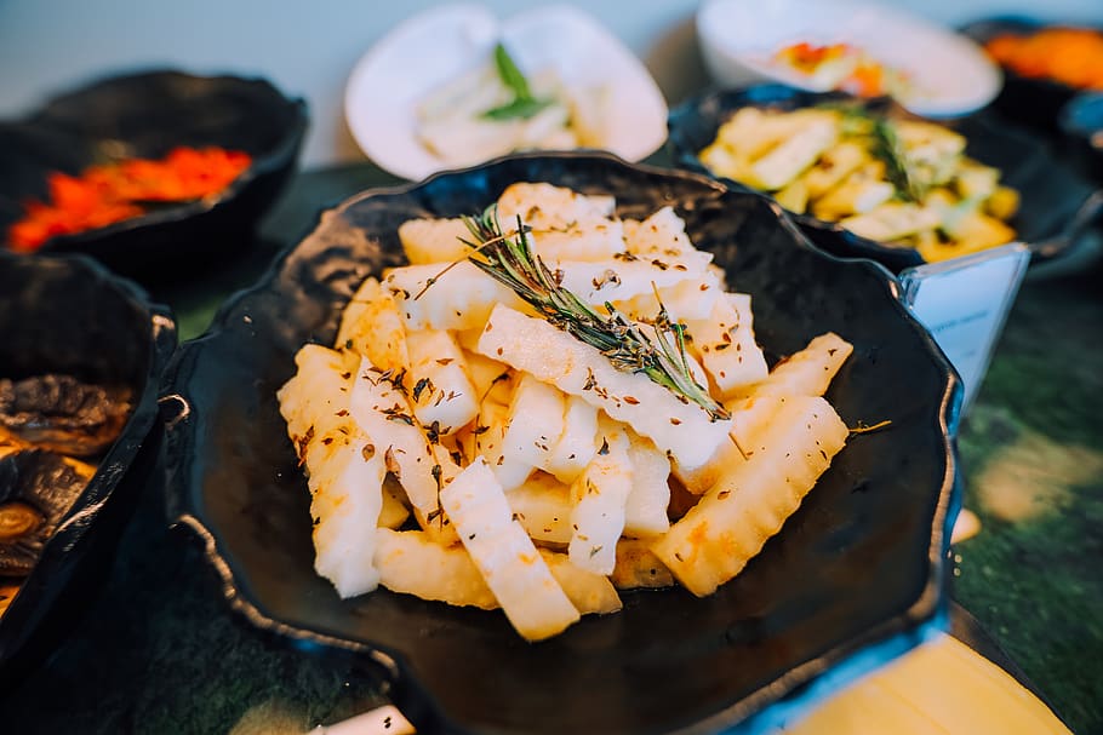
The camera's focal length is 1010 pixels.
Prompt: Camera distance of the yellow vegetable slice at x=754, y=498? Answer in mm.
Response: 322 millimeters

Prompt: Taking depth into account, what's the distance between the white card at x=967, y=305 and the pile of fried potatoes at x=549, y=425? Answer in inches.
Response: 7.7 inches

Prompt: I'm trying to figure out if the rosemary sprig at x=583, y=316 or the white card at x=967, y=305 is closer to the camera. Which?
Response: The rosemary sprig

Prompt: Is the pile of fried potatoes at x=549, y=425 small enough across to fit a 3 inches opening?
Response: No

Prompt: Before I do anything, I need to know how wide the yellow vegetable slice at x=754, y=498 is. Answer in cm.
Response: 2.3 centimeters

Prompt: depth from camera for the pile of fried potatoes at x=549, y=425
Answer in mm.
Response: 323 millimeters

